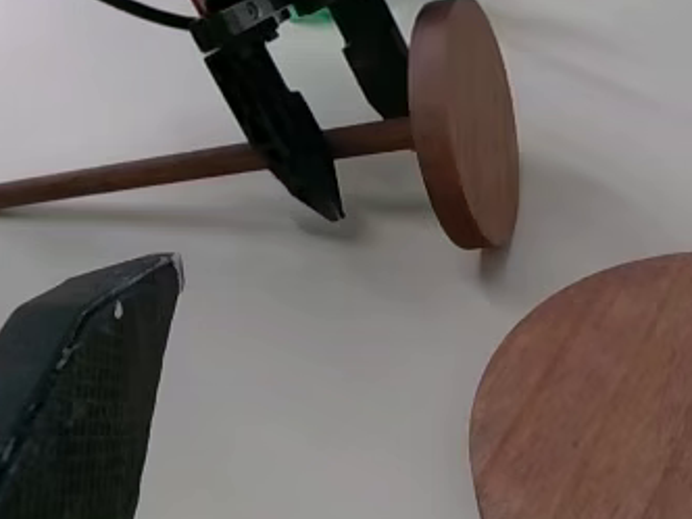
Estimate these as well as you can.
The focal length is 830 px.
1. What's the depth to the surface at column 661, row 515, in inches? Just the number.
7.6
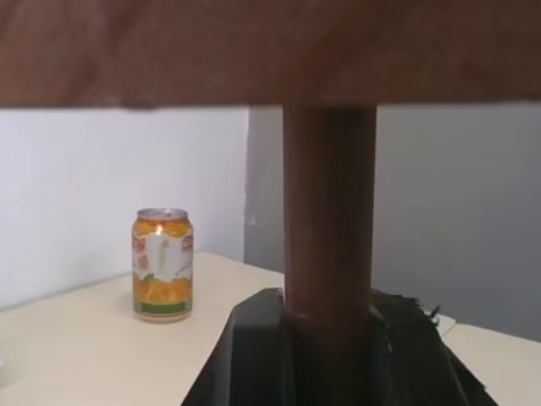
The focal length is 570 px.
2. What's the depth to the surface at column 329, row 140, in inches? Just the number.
2.8
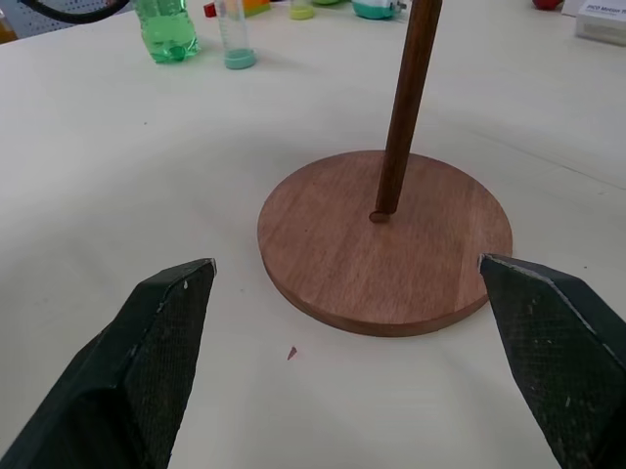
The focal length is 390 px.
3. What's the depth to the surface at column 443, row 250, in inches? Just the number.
7.9
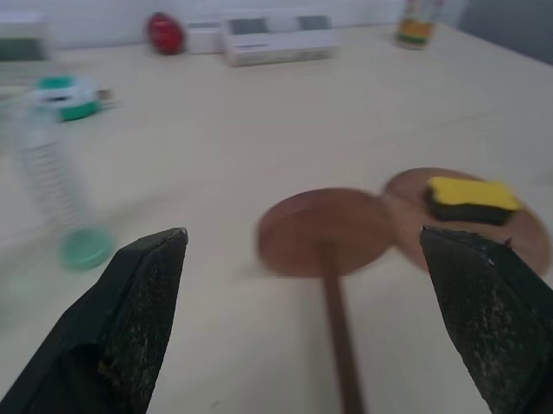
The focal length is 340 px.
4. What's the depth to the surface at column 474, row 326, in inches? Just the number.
2.9
